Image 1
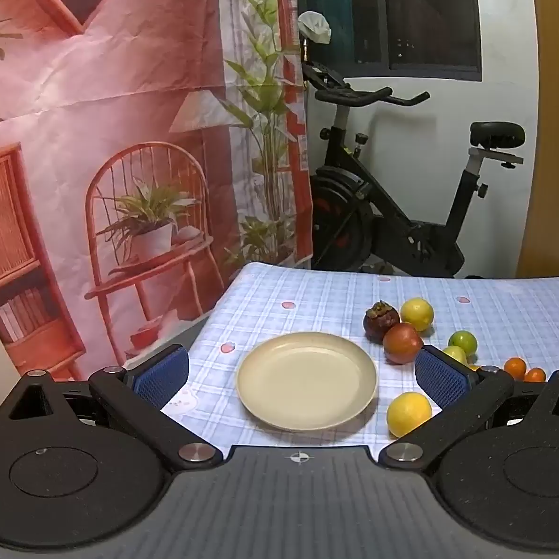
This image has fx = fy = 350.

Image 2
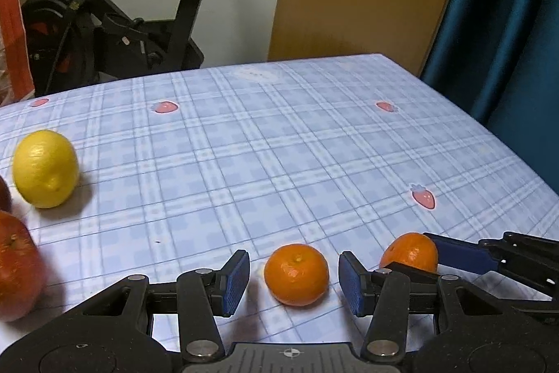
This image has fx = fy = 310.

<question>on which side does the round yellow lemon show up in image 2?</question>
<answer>Left.</answer>
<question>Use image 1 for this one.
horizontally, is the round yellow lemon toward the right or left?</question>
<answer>Right.</answer>
